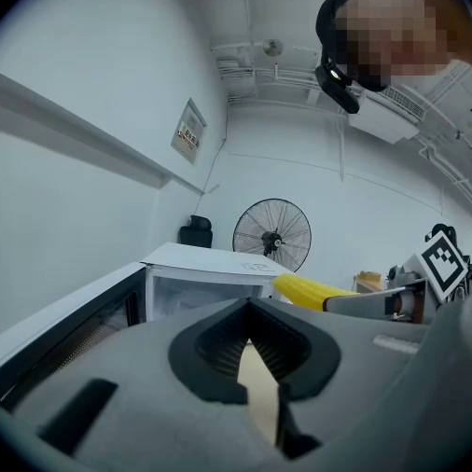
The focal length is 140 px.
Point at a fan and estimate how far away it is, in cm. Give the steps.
Location: (274, 229)
Opposite edges: (240, 219), (310, 243)
Apparent span = √((310 − 240)² + (243 − 219)²) = 74 px
Actual span ≈ 68.2 cm
Distance from the camera = focal length × actual span ÷ apparent span = 140 × 68.2 ÷ 74 = 129.0 cm
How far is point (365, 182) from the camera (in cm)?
155.7
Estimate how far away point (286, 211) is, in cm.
124.5
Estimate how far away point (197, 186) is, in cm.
156.0
